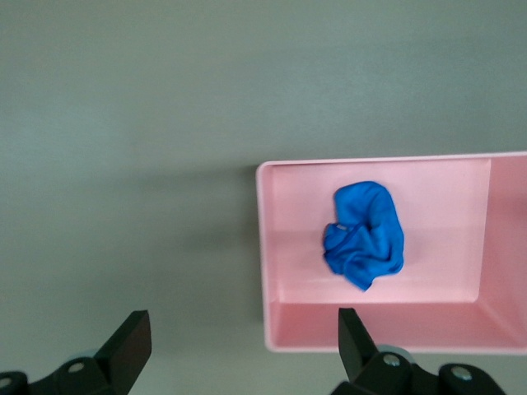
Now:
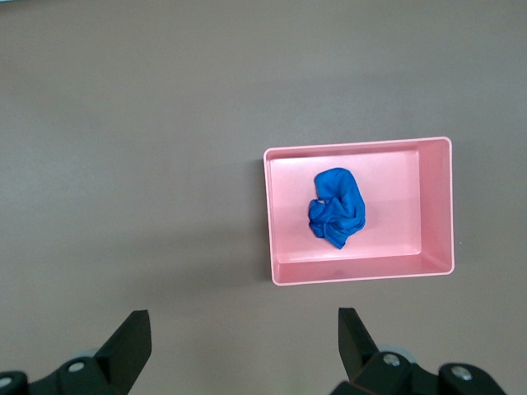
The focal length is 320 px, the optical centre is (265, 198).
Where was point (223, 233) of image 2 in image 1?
[207, 261]
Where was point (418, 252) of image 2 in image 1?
[473, 299]
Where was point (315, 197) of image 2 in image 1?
[334, 220]
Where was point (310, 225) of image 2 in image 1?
[325, 256]
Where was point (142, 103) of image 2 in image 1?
[92, 81]
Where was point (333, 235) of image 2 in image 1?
[355, 275]
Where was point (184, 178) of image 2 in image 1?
[154, 188]
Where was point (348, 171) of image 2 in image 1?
[384, 188]
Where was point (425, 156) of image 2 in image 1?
[500, 172]
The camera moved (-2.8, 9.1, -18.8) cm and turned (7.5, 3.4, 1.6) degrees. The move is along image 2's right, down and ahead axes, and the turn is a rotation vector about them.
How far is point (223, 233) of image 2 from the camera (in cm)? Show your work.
In image 1: (207, 261)
Lens distortion: small
Corrected for the turn = (207, 261) rotated by (-7.5, -3.4, -1.6) degrees = (187, 309)
Disparity in y = 309 − 233 = 76 px
Pixels from centre = 309 − 198 = 111 px
Depth = (focal length × move down − pixels from centre × move ahead) / disparity = (320 × 9.1 − 111 × (-18.8)) / 76 = (2912 − (-2086.8)) / 76 = 4998.8 / 76 = 65.8 cm
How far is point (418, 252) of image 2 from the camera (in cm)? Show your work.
In image 1: (473, 299)
Lens distortion: small
Corrected for the turn = (473, 299) rotated by (-7.5, -3.4, -1.6) degrees = (460, 337)
Disparity in y = 337 − 252 = 85 px
Pixels from centre = 337 − 198 = 139 px
Depth = (focal length × move down − pixels from centre × move ahead) / disparity = (320 × 9.1 − 139 × (-18.8)) / 85 = (2912 − (-2613.2)) / 85 = 5525.2 / 85 = 65.0 cm
